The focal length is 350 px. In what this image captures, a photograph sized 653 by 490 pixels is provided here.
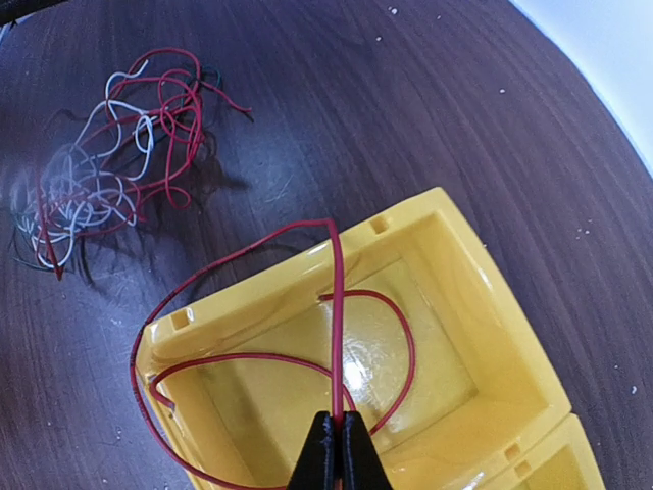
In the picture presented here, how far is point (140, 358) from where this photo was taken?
0.476 ft

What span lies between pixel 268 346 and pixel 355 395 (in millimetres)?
58

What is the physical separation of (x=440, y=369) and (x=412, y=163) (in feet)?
0.459

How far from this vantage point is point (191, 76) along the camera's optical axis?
0.265 meters

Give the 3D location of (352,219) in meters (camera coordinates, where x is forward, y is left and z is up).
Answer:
(0.224, -0.014, 0.015)

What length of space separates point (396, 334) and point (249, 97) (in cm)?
20.8

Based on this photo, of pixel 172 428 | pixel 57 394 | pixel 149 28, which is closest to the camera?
pixel 172 428

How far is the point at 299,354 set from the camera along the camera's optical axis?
19.4 cm

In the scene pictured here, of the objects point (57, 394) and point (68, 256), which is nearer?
point (57, 394)

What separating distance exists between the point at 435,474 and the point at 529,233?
0.177 metres

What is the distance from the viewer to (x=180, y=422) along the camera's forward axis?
0.461 feet

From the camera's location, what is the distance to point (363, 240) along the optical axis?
0.443ft

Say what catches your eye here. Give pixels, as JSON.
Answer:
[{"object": "red cable", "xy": [339, 307]}]

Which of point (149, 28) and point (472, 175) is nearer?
point (472, 175)

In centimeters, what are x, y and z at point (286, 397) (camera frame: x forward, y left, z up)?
(18.6, 2.6, -8.9)

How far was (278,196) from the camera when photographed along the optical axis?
0.748ft

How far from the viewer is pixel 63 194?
0.224 metres

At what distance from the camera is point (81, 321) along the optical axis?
0.648 feet
